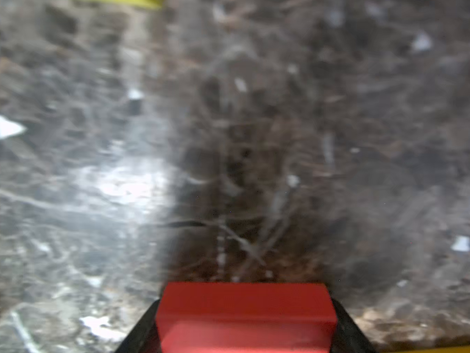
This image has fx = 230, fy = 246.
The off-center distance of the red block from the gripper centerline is 0.5 cm left.
